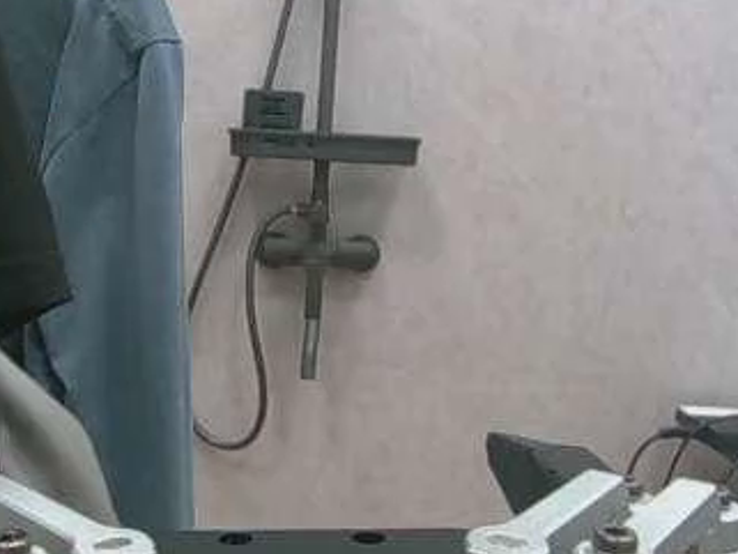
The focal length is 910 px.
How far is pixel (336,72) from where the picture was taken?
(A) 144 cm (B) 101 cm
A
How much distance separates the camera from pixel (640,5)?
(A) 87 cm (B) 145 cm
B
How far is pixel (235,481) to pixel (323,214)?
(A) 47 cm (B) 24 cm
A
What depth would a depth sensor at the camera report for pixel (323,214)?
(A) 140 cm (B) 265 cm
A
